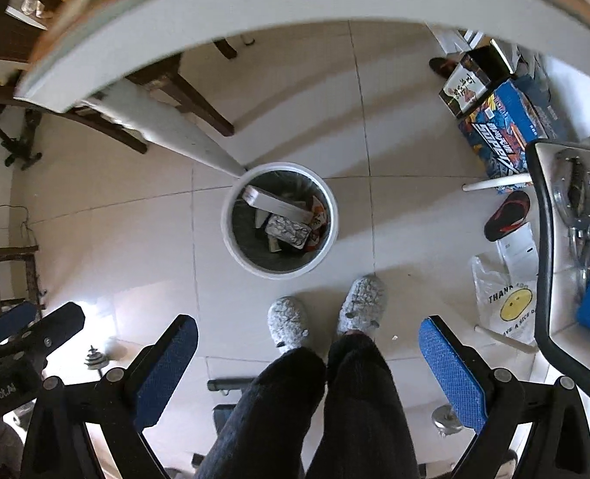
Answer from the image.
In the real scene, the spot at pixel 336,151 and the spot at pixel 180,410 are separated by one thousand two hundred twenty-one millimetres, point to point.
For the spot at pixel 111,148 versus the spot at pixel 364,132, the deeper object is the spot at pixel 111,148.
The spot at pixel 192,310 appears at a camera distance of eight hundred ninety-six millimetres.
